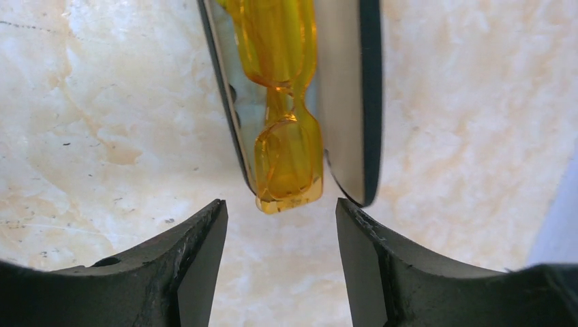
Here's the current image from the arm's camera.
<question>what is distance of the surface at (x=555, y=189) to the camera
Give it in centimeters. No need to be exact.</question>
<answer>About 32 cm from the camera.</answer>
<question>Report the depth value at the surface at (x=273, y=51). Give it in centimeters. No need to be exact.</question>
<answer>That's 16 cm.</answer>
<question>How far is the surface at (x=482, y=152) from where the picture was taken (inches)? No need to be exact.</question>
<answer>11 in from the camera.</answer>
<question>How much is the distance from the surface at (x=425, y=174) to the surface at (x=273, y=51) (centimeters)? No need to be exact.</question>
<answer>About 18 cm apart.</answer>
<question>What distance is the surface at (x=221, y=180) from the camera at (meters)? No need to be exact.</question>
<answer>I'd estimate 0.21 m.</answer>
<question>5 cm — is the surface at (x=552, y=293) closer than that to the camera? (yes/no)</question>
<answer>yes</answer>
